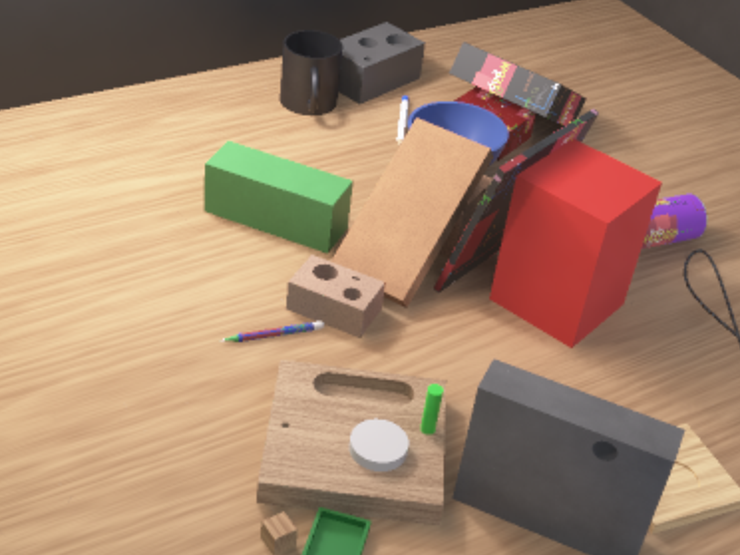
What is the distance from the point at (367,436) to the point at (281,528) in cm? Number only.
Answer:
12
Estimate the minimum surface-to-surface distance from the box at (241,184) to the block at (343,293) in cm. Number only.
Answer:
5
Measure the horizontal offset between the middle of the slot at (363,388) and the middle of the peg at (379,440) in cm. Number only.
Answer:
8
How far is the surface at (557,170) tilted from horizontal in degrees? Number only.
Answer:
0
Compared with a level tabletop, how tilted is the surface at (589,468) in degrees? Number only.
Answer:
89
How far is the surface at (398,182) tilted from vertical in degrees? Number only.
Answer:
55
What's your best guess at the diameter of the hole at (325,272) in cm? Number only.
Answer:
3
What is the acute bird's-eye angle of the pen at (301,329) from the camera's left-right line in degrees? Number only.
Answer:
20
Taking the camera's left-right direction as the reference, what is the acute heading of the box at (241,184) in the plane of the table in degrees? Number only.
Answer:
23
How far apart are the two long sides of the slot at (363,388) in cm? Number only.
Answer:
3
